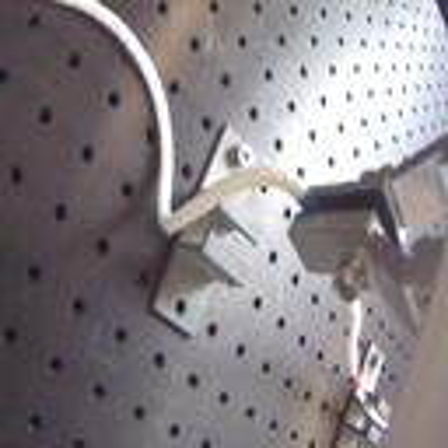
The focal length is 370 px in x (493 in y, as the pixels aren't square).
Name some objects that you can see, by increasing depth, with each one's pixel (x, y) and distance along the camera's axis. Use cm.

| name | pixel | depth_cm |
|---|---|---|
| white cable | [190, 211] | 16.8 |
| grey metal bracket | [204, 257] | 17.5 |
| metal bolt | [246, 152] | 20.7 |

